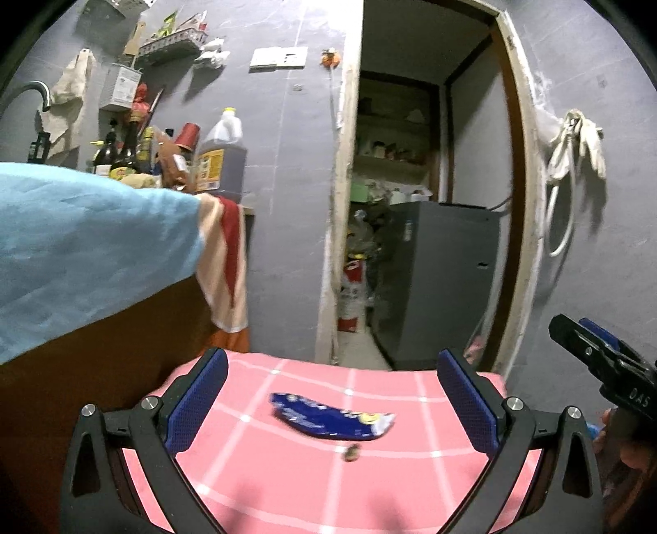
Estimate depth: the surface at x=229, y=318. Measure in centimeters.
Roughly 50.5 centimeters from the viewpoint.

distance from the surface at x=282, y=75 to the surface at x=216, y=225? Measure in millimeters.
About 539 millimeters, straight-line.

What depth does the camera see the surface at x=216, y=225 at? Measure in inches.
It's 15.9 inches away.

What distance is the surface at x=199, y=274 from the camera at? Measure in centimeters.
That's 37.7 centimeters.

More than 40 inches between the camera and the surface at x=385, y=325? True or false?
true

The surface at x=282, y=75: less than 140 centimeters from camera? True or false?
true

